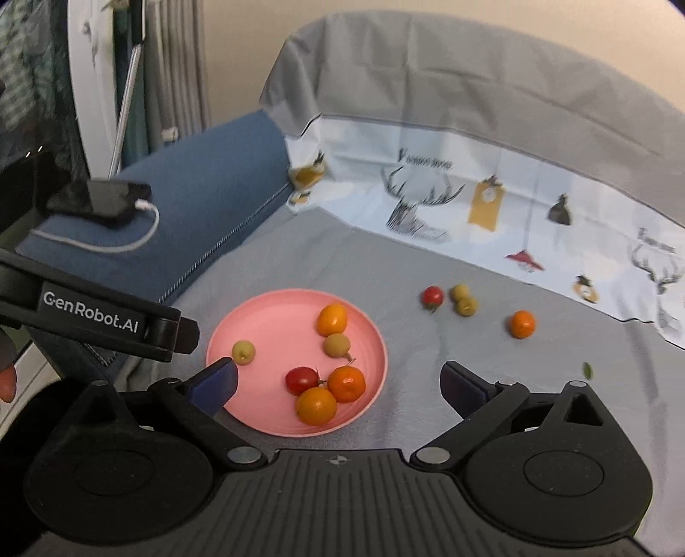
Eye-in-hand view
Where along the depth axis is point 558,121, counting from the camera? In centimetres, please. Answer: 47.1 centimetres
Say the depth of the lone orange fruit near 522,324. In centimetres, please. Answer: 38.2 centimetres
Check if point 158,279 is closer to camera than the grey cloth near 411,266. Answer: yes
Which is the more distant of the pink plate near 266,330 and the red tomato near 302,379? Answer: the pink plate
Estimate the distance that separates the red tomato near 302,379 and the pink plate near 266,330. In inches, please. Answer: 3.7 inches
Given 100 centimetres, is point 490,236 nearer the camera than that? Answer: yes
